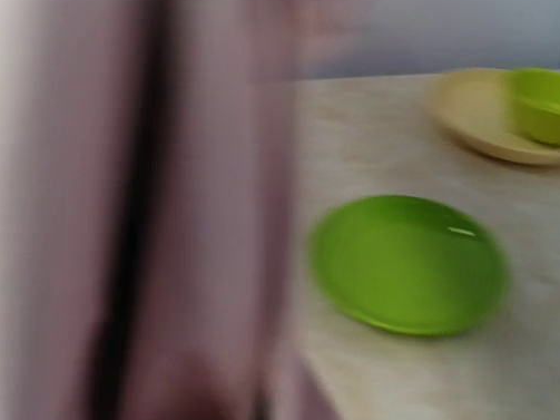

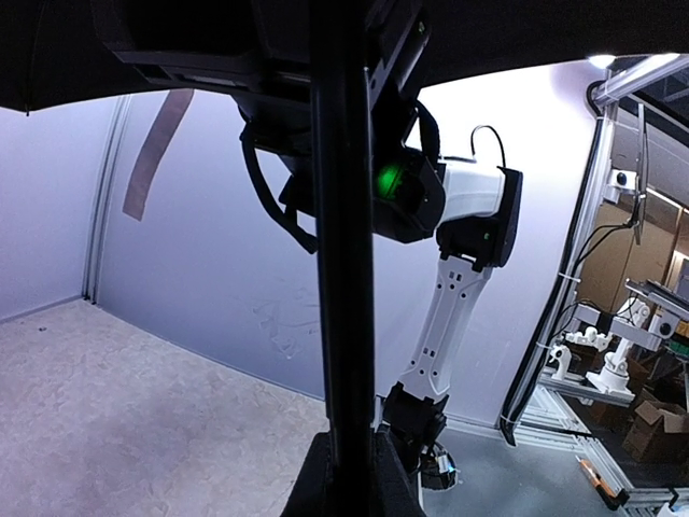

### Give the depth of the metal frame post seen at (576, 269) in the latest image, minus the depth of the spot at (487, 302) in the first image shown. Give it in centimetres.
26.9

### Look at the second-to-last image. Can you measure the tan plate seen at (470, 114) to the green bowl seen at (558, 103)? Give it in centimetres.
10.4

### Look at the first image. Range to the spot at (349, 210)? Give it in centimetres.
46.9

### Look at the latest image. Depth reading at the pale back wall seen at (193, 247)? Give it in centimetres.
76.6

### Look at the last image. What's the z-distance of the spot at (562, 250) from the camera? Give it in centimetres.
67.2

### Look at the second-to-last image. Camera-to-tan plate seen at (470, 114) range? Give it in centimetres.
63.1

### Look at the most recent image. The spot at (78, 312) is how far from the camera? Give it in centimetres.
67.1

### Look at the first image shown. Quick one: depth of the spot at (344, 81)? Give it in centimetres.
70.5

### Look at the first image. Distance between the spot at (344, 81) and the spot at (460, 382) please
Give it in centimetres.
44.9

